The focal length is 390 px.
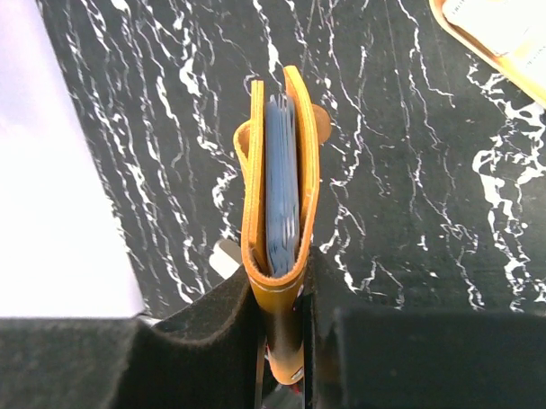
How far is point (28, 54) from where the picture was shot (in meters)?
0.631

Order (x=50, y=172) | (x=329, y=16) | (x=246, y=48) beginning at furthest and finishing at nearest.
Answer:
(x=50, y=172) > (x=246, y=48) > (x=329, y=16)

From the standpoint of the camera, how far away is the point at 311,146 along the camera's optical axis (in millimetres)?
106

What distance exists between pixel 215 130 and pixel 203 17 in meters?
0.126

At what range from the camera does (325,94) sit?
1.273 feet

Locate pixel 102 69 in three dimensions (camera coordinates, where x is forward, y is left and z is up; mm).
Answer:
(570, 238, 190)

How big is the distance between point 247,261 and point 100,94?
57.8 cm

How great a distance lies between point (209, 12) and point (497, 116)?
0.319 meters

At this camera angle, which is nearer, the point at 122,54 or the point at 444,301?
the point at 444,301

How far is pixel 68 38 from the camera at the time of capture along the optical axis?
1.937 ft

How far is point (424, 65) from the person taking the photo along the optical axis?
1.072 feet

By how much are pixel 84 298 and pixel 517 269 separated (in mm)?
643

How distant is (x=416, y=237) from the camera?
0.377 m

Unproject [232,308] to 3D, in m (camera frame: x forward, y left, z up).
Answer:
(0.085, 0.008, -0.023)

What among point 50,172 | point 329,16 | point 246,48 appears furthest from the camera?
point 50,172

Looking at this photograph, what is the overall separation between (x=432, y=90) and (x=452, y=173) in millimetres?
76

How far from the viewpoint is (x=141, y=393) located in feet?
0.126

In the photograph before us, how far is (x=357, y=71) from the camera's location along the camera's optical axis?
1.186ft

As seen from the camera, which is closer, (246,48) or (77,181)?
(246,48)

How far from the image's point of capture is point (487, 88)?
30.4cm

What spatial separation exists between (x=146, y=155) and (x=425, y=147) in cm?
39.2

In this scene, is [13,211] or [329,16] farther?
[13,211]

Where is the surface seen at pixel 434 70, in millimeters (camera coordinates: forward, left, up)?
(324, -138, 115)
